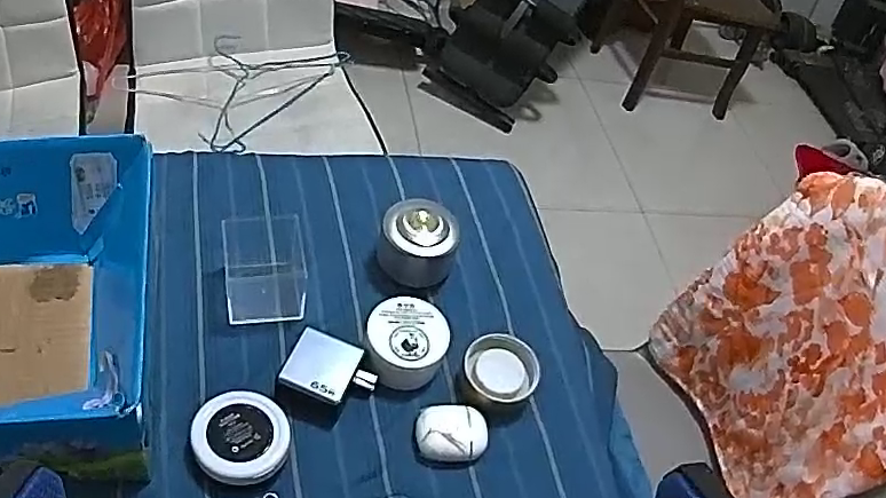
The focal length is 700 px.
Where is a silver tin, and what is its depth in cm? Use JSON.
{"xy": [416, 240], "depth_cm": 60.1}
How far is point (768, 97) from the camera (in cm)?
228.4
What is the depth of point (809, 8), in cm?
251.1
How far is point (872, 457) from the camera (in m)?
0.583
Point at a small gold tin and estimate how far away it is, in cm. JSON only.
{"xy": [497, 370], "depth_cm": 55.7}
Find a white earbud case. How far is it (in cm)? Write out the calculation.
Location: (452, 433)
Opposite edges: (414, 435), (488, 435)
Span in the image = 488 - 414 = 74 px
Real span: about 5.7 cm
Distance from the camera = focal length * real span / span in the image = 700 * 5.7 / 74 = 53.9 cm
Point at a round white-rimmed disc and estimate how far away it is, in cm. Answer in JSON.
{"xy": [237, 437], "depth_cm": 49.4}
